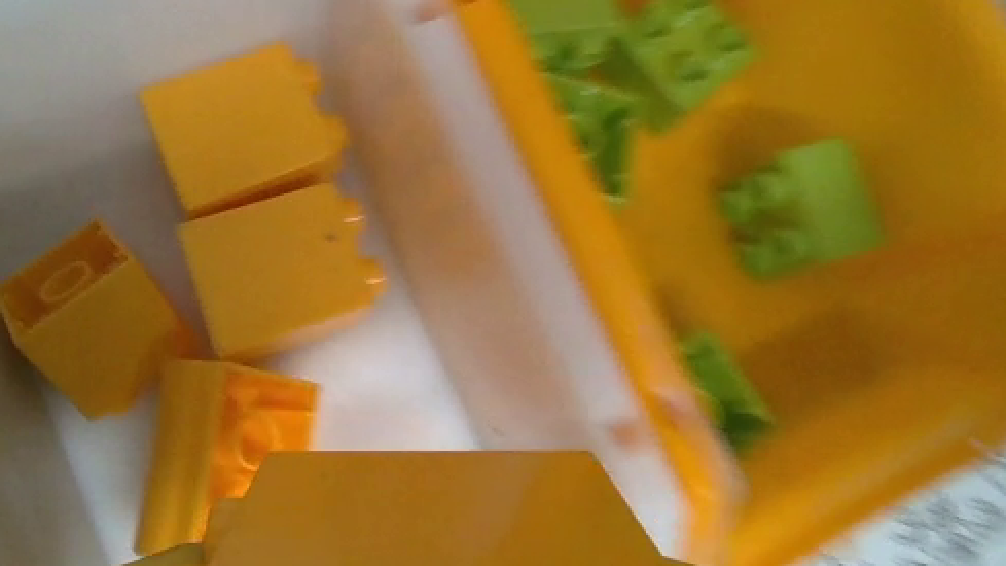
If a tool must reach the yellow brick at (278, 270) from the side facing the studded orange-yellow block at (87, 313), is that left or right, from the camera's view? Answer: Left.
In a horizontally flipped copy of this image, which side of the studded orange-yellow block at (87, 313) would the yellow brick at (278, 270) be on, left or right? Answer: Left.
